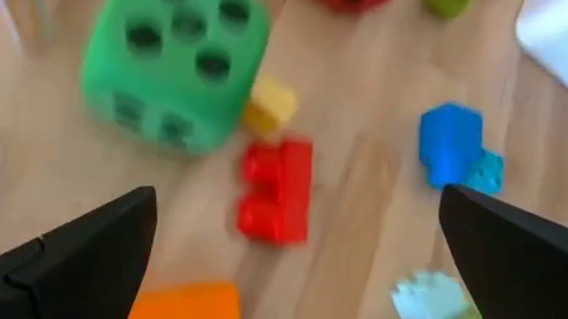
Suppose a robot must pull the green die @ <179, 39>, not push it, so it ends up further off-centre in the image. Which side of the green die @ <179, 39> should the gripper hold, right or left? Left.
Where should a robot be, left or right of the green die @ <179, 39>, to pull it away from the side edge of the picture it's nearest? Right.
